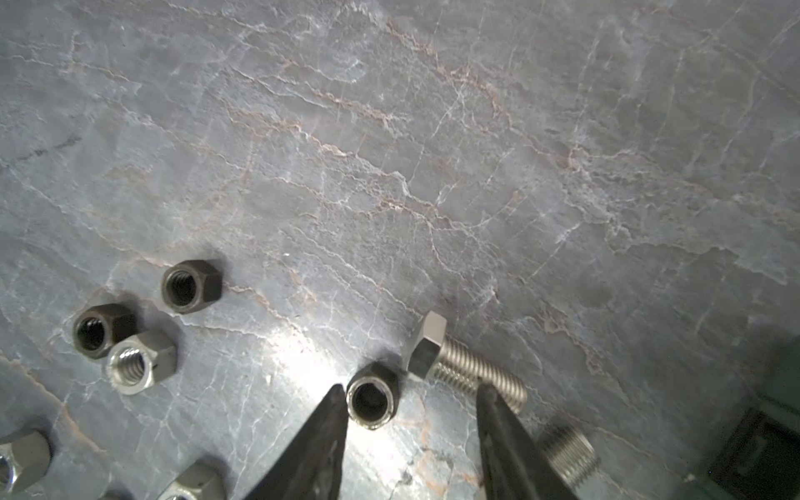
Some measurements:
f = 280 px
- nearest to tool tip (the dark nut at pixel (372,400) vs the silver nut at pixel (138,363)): The dark nut.
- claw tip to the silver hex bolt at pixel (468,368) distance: 1.4 in.
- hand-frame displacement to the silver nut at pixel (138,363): Left 5.2 in / down 0.9 in / forward 1.4 in.
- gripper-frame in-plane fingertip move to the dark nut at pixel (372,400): Left 0.6 in / down 1.1 in.
